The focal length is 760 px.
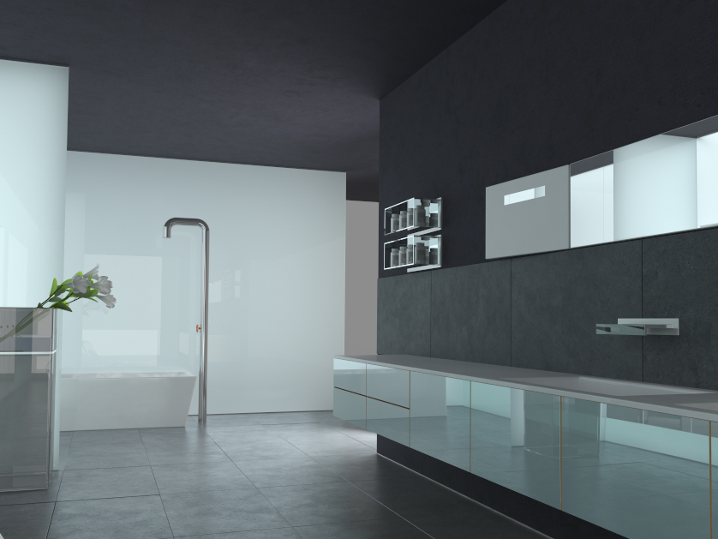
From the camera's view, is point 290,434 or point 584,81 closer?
point 584,81

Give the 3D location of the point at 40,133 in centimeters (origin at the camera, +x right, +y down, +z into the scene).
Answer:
(-295, -126, 717)

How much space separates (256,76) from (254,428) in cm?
462

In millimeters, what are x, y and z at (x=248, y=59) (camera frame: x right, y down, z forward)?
(-1014, -1920, 7044)

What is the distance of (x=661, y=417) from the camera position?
9.41ft

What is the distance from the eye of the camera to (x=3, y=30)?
6447 millimetres

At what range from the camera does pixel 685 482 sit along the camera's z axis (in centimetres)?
273

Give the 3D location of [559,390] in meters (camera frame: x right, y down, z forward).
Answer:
(0.94, 0.57, 3.53)

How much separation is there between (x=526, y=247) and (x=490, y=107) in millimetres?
1322

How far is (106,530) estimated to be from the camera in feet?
16.5

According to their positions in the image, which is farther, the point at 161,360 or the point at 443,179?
the point at 161,360

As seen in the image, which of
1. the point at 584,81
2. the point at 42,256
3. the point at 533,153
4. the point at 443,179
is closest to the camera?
the point at 584,81

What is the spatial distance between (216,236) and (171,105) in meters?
3.15

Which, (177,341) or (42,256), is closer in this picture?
(42,256)

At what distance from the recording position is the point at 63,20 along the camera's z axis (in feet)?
20.4

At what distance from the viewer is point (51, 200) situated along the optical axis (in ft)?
23.5

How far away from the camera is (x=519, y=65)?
546cm

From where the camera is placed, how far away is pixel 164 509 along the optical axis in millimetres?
5615

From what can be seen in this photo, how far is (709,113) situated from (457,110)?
2.90 meters

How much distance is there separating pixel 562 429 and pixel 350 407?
3214 millimetres

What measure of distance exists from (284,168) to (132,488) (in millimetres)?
6517

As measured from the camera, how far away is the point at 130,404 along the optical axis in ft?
32.1

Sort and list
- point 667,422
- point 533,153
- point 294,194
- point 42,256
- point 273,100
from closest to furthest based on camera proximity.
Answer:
1. point 667,422
2. point 533,153
3. point 42,256
4. point 273,100
5. point 294,194
